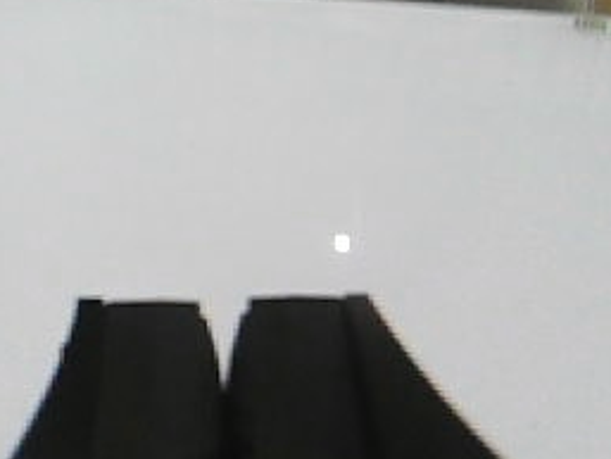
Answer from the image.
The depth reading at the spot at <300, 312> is 11.4cm.
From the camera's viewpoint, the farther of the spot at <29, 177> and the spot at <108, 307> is the spot at <29, 177>.
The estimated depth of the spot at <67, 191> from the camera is 66.7cm.
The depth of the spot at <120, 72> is 78.7cm.
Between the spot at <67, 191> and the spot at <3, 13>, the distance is 24.0cm.
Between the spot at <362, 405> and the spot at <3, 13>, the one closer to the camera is the spot at <362, 405>.
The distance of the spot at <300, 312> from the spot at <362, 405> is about 1.7cm.
